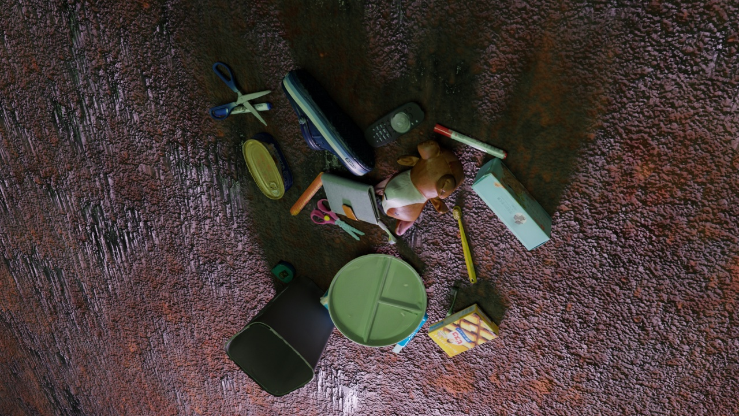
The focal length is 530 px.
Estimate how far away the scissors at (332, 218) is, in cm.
121.2
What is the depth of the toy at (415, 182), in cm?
104.0
